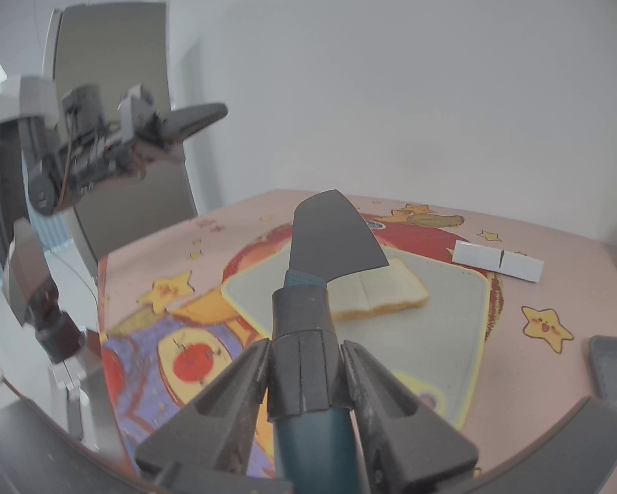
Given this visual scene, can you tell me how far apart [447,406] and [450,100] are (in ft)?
1.625

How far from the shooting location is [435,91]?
12.44 inches

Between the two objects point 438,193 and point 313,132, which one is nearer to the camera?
point 438,193

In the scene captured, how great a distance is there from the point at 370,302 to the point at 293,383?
0.127 metres

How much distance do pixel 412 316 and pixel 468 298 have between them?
0.220 feet

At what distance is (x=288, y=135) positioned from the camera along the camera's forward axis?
602mm

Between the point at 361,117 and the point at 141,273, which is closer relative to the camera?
the point at 141,273

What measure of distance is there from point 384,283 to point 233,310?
15.5cm

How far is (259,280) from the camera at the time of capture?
24.0cm

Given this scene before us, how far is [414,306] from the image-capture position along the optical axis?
0.558ft

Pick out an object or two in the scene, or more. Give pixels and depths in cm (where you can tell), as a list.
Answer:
- grey cutting board (451, 317): 15.4 cm
- white knife holder (499, 261)

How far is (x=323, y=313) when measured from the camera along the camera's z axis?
8.8 cm

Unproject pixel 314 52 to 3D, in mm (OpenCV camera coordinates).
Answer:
(17, -538, 428)

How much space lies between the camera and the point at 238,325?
0.182 metres

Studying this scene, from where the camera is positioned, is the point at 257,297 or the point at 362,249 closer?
the point at 362,249

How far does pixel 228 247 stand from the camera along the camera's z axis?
33.5 centimetres

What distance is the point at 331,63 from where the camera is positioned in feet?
1.376

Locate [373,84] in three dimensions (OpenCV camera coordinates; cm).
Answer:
(15.4, -38.1, 38.8)
